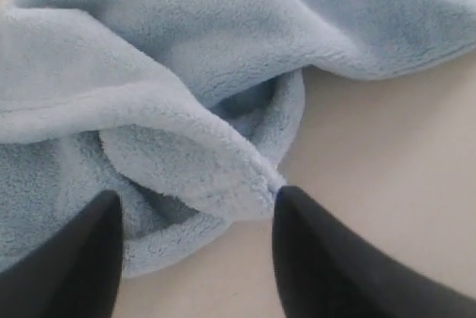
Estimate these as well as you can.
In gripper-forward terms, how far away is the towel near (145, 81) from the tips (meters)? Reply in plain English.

Ignoring sideways offset, the towel near (145, 81) is ahead of the fingertips along the approach axis by 0.099 metres.

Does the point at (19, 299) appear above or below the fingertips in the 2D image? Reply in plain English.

In the 2D image, the point at (19, 299) is below the fingertips.

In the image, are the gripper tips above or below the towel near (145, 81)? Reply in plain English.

In the image, the gripper tips are below the towel near (145, 81).

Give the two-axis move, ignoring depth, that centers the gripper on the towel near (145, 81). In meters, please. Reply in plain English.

Lining up the fingers on the towel near (145, 81) means moving them 0.025 metres left and 0.016 metres up.

